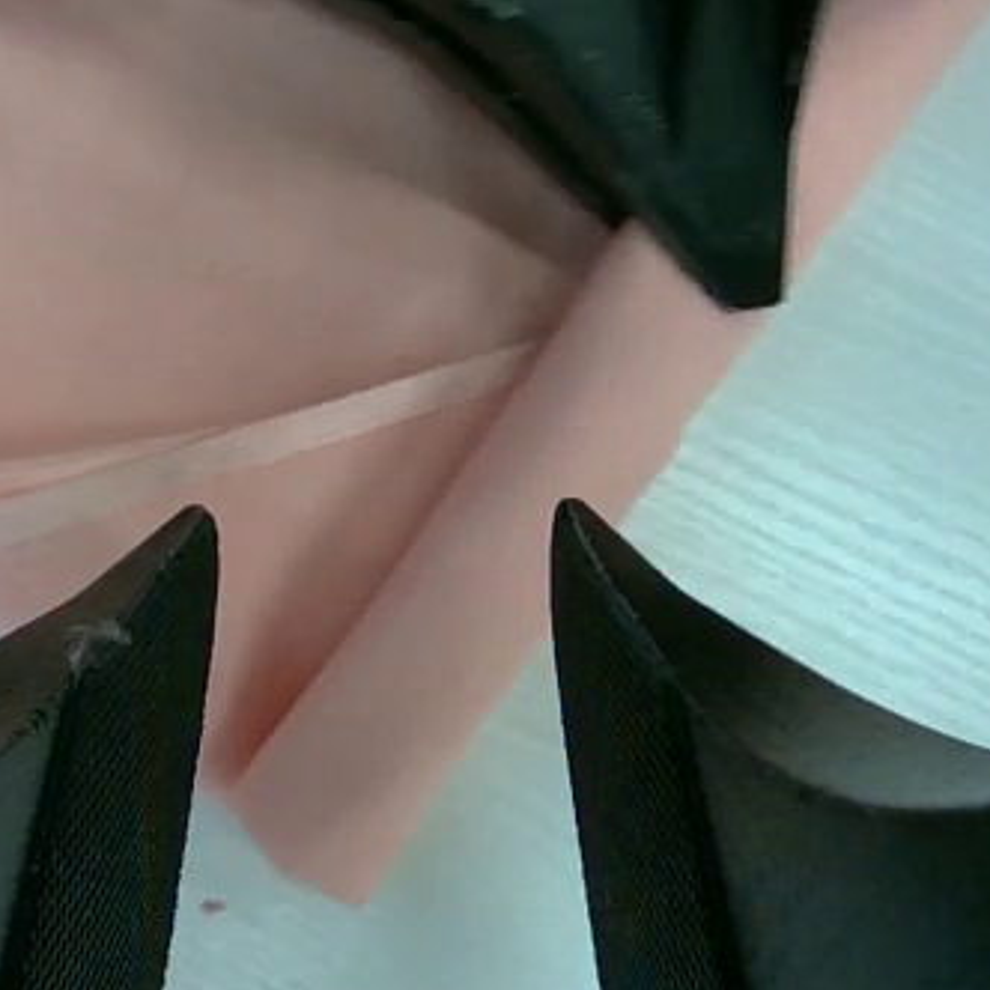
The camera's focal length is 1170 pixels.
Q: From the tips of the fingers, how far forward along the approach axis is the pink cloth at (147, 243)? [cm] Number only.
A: 9.3
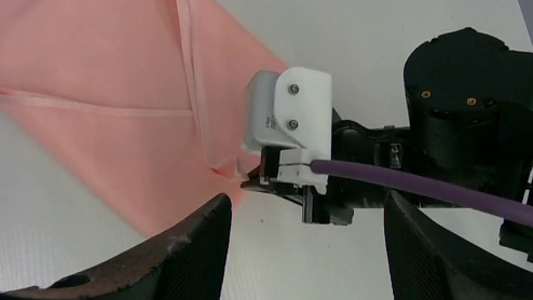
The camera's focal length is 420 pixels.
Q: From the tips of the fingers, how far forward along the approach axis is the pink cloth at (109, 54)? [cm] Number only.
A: 25.0
